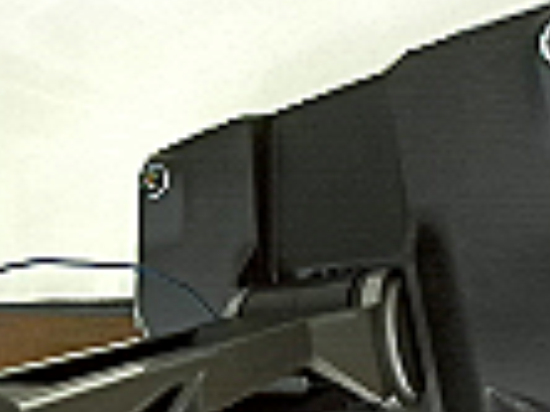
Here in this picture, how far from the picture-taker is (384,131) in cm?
52.3

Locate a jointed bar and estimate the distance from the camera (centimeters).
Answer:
[270,335], 27.5 centimeters

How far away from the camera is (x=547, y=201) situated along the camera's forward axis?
39.7cm

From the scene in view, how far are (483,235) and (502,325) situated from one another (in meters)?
0.081

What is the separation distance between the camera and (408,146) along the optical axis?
461 millimetres

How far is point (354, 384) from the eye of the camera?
1.103 feet

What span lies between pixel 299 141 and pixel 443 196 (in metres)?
0.224

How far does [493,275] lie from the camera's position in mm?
406

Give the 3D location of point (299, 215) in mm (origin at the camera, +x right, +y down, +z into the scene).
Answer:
(32, 12, 570)

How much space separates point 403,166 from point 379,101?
0.118 metres

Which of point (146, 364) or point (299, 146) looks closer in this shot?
point (146, 364)

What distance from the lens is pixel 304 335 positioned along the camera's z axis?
309 mm

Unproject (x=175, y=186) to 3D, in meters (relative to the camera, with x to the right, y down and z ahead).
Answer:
(-0.145, -0.029, 0.656)

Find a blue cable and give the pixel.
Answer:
[37, 260]

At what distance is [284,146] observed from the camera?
2.009 feet

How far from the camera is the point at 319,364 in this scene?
1.033 feet

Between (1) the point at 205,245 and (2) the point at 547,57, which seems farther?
(1) the point at 205,245

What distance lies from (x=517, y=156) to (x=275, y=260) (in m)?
0.296

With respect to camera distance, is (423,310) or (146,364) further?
(423,310)
